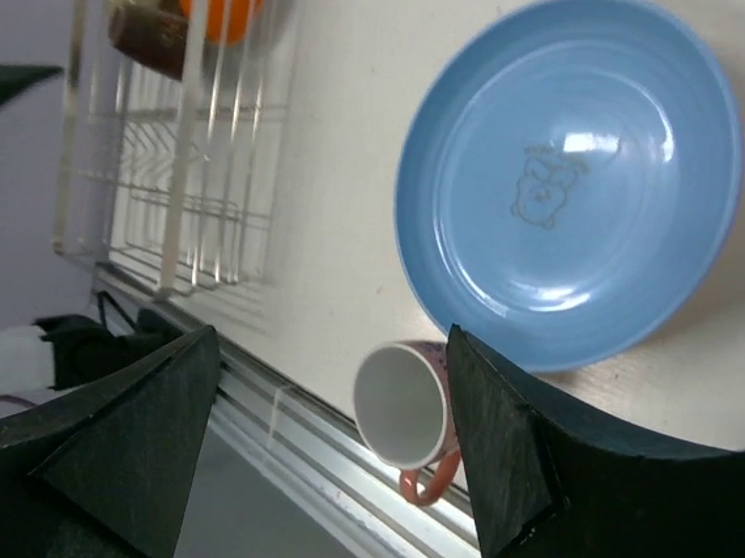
Moving sideways, through which edge could the blue plate at (569, 180) leave the frame after the shorter trip: left or right?

Right

Moving sideways, through which edge could the blue plate at (569, 180) leave the frame after the shorter trip: right or left?

Right

